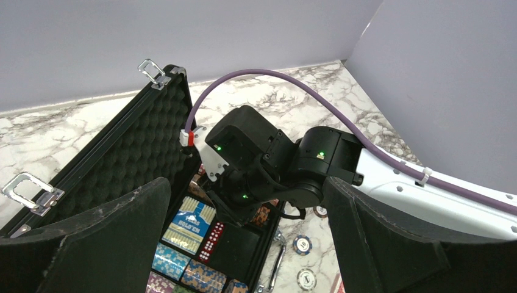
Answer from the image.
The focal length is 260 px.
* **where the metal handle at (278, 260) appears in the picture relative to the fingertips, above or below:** below
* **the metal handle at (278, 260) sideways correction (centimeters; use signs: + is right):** 4
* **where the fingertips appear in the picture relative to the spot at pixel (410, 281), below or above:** above
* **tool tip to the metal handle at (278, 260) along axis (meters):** 0.08
